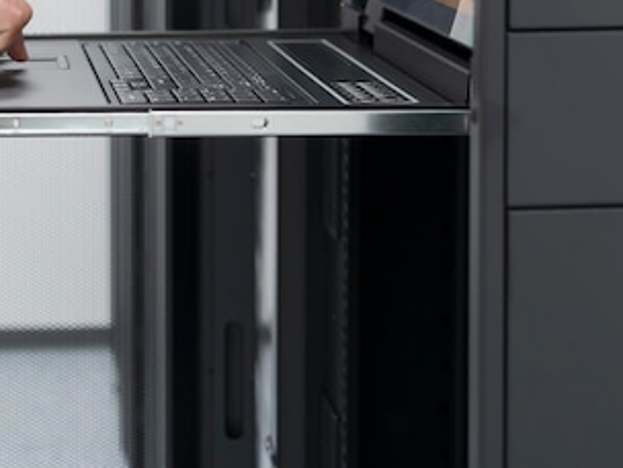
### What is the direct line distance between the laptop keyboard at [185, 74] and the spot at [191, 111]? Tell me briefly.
roughly 0.7ft

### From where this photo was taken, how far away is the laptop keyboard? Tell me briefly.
The depth is 7.7ft.

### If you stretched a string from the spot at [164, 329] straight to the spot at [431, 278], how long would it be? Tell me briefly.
About 1.7ft, straight-line.

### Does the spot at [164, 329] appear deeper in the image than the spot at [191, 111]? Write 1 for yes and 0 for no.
1

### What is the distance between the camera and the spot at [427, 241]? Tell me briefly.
Looks like 9.1ft.

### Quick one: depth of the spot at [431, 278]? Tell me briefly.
The camera is 9.2ft from the spot at [431, 278].

